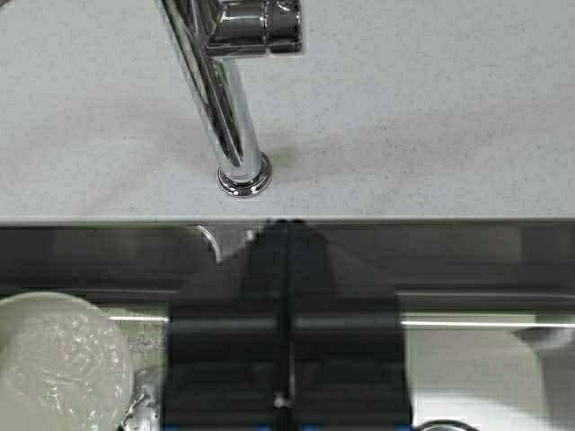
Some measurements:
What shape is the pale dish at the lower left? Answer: Round
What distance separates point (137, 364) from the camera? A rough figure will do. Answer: About 654 mm
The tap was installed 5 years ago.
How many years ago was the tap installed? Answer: 5 years ago
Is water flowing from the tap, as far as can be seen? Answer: No running water can be seen coming from the tap.
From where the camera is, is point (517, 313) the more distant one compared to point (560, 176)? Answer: Yes
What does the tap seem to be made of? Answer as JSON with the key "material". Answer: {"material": "shiny metal"}
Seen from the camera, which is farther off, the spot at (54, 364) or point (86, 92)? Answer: Point (86, 92)
